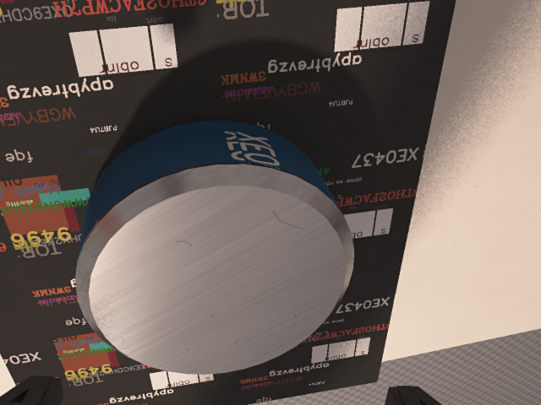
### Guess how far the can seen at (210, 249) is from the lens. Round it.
Close to 5 in.

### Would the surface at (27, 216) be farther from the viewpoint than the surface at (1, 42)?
yep

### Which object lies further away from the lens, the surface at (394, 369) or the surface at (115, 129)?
My answer is the surface at (394, 369).

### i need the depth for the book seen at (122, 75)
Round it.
Roughly 5 in from the viewpoint.

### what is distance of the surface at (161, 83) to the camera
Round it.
6 in from the camera.

